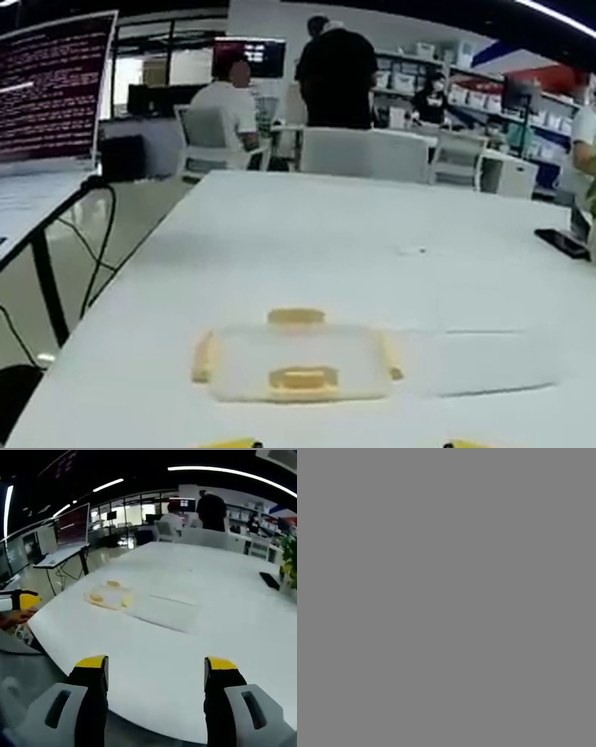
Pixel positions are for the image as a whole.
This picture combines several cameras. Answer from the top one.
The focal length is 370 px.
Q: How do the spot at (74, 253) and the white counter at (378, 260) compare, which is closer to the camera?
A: white counter at (378, 260)
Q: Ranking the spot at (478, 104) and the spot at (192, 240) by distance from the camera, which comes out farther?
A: spot at (478, 104)
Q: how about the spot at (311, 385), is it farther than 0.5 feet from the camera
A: Yes.
